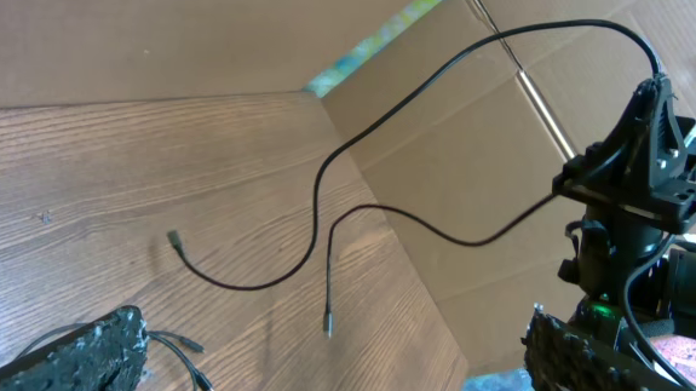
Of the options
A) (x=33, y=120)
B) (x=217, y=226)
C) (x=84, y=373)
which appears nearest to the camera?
(x=84, y=373)

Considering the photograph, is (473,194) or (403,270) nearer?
(473,194)

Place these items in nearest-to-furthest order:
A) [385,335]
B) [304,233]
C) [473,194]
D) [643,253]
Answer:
[643,253] < [304,233] < [385,335] < [473,194]

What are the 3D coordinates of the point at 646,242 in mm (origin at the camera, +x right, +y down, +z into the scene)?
(253, 40, 334)

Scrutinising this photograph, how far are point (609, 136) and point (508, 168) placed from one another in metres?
0.548

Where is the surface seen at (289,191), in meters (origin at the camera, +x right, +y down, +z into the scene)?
(-0.113, -0.007, 0.767)

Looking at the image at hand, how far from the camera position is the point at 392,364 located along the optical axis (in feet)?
2.539

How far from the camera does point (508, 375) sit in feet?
3.238

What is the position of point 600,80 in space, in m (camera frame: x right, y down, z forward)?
(0.471, -0.214, 0.732)

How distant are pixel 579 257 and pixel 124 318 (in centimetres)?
40.8

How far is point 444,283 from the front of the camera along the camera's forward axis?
980mm

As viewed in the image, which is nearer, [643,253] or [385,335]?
[643,253]

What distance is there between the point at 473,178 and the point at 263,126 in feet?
1.555

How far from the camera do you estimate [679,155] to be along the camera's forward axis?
1.038 ft

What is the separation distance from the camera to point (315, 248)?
29.53 inches

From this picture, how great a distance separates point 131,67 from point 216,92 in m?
0.212

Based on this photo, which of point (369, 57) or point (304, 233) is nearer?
point (304, 233)

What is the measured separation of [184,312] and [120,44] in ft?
1.111

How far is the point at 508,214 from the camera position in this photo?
34.28 inches

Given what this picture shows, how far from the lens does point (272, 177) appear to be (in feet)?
2.453

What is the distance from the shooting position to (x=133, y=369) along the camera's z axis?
90 mm

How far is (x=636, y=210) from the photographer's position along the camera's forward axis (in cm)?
31.1

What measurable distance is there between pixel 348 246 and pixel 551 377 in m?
0.749
